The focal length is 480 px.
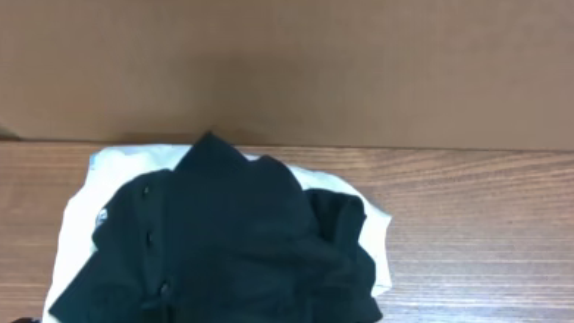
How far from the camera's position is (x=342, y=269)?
1.103ft

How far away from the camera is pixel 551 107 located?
0.419 metres

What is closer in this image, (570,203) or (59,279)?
(59,279)

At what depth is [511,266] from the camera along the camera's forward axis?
45.8 cm

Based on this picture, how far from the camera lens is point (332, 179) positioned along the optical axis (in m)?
0.450

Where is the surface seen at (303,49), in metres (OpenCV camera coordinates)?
(0.011, -0.081, 0.347)

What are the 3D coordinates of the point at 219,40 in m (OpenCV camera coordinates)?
(-0.048, -0.085, 0.340)

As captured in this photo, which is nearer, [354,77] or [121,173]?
[354,77]

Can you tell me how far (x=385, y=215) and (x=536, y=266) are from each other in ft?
0.515

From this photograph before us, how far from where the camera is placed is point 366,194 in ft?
1.621

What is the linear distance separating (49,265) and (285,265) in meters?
0.273

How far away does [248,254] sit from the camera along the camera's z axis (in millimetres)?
325

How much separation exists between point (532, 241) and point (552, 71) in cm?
18.3

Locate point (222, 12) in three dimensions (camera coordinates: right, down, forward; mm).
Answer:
(-42, -96, 311)

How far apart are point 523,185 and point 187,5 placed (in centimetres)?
38.3

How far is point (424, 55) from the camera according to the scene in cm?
34.9

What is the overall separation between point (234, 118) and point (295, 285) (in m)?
0.188

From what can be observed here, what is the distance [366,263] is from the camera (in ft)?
1.279

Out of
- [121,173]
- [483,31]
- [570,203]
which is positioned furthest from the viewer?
[570,203]

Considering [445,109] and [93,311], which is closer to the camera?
[93,311]

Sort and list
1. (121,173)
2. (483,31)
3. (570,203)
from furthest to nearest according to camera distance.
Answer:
1. (570,203)
2. (121,173)
3. (483,31)

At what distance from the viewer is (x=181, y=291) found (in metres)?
0.320

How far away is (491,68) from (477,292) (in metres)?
0.212
